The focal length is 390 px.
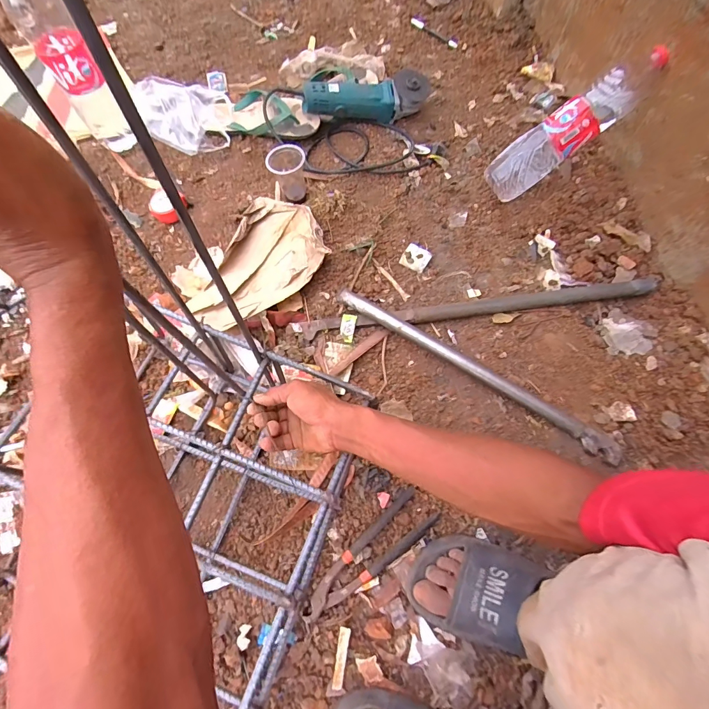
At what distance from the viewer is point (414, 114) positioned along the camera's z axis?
2.856 ft

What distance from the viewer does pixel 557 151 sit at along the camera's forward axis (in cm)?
70.7

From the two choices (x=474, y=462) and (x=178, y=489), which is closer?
(x=474, y=462)

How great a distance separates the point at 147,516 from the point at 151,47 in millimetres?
1224

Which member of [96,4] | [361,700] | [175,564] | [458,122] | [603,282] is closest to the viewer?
[175,564]

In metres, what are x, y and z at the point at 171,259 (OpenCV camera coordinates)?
(-0.348, -0.180, 0.737)

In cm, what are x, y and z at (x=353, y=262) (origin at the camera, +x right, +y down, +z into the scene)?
(-0.2, -17.2, 72.1)

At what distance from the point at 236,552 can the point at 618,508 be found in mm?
480

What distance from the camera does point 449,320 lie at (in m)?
0.68

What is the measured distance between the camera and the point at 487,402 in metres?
0.61

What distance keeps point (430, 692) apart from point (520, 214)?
31.48 inches

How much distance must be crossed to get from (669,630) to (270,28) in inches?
51.94

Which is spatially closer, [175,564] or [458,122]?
[175,564]

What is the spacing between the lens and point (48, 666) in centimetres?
14.9

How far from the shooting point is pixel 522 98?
2.878 feet

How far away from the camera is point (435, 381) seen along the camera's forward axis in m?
0.64

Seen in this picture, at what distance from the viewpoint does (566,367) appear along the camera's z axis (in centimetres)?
63.4

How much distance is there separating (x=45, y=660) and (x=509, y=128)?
1.02 meters

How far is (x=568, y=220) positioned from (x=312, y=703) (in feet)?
2.92

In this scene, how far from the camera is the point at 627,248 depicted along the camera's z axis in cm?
71.9

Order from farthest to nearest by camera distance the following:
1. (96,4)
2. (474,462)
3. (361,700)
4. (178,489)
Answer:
1. (96,4)
2. (178,489)
3. (361,700)
4. (474,462)

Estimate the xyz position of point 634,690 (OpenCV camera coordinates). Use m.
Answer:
(0.105, 0.126, 0.145)
